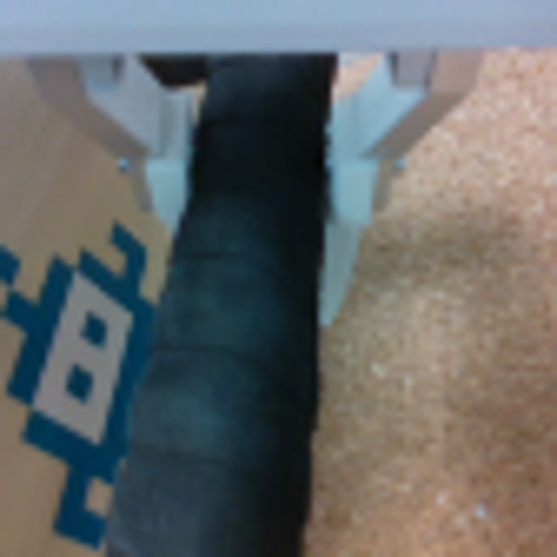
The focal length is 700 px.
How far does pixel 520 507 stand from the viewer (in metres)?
0.226

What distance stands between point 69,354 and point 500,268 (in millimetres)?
173

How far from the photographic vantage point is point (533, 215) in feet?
0.924

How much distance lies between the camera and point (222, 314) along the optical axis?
13.1 centimetres

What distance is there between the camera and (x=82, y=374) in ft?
0.582

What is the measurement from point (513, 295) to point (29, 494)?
0.184 m

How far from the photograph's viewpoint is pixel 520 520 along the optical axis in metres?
0.224

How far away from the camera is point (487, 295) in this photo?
272 millimetres

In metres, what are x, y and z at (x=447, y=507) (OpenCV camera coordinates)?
(0.054, 0.077, 0.236)

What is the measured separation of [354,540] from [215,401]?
0.144 m

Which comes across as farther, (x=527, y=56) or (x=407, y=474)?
(x=527, y=56)

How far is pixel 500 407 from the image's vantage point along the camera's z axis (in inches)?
9.67

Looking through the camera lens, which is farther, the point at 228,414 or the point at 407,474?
the point at 407,474

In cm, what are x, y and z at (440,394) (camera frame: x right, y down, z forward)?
(5.7, 4.3, 25.8)

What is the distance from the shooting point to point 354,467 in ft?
0.843

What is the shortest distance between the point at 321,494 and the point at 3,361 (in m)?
0.138

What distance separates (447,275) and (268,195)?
0.511 ft

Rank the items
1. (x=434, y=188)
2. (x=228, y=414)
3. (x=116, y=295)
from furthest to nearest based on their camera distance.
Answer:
(x=434, y=188) → (x=116, y=295) → (x=228, y=414)

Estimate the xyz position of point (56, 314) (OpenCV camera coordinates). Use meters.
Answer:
(-0.056, 0.009, 0.173)

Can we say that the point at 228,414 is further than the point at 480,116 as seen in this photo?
No

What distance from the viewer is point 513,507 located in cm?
22.7

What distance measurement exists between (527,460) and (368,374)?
0.221 ft

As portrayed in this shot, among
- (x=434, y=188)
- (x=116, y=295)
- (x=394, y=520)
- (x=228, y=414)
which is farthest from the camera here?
(x=434, y=188)
